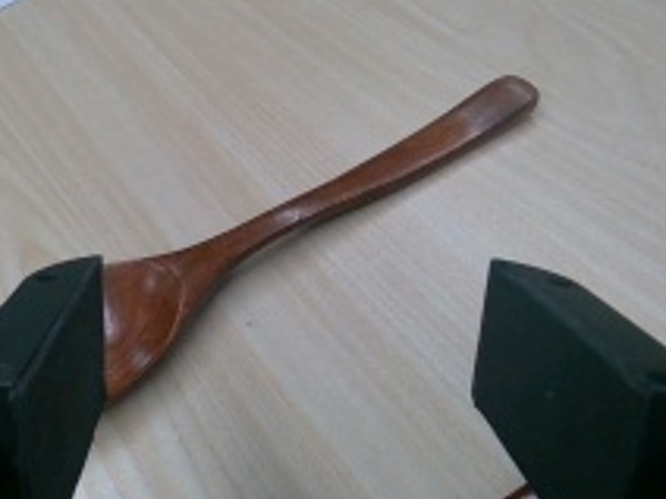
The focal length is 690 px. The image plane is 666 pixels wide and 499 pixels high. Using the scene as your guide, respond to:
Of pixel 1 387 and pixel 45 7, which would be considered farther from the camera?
pixel 45 7

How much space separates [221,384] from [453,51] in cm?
13.7

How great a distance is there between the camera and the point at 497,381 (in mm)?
105

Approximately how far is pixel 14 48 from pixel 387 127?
15.7 cm

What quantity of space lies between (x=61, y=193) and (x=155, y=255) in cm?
4.5

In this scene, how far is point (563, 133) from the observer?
210 millimetres

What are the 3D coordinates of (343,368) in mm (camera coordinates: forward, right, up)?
(169, 2, -29)

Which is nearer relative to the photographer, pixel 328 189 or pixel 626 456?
pixel 626 456

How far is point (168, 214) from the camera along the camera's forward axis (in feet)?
0.66

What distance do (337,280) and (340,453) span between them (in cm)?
4.7

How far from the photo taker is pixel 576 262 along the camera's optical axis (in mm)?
184

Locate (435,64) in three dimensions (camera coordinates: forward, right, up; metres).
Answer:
(0.232, 0.032, 0.061)

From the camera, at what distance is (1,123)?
0.23 meters

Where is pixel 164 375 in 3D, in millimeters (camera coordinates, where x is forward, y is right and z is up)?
(171, -43, -32)

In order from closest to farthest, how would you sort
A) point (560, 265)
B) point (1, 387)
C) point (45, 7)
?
point (1, 387) → point (560, 265) → point (45, 7)

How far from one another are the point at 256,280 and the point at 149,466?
2.22 inches

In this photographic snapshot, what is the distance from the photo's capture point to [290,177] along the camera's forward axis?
0.21 m

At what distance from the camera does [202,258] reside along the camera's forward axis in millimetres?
178

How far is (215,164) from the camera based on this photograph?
21.3 cm

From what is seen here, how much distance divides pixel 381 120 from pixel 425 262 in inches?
2.15

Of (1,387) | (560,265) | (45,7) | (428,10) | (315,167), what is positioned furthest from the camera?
(45,7)

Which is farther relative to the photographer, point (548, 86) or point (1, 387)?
point (548, 86)

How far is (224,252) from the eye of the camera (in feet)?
0.59
